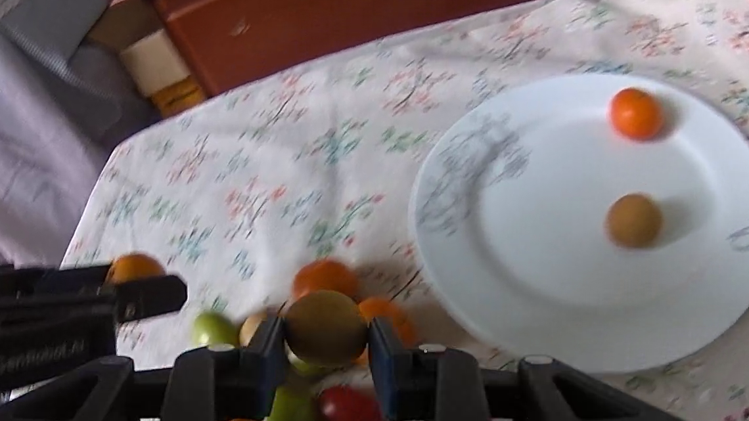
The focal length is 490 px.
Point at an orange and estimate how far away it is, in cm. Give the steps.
Location: (320, 275)
Edges: (294, 279), (358, 279)
Apparent size = 358 − 294 = 64 px
Physical size ≈ 3.3 cm
Distance from the camera = focal length × physical size / apparent size = 490 × 3.3 / 64 = 25.3 cm
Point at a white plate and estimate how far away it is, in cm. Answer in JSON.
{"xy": [514, 195], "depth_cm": 25.9}
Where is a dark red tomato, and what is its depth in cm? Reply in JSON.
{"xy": [353, 412], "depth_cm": 20.2}
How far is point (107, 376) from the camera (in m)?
0.081
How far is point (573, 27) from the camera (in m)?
0.333
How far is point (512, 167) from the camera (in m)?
0.271
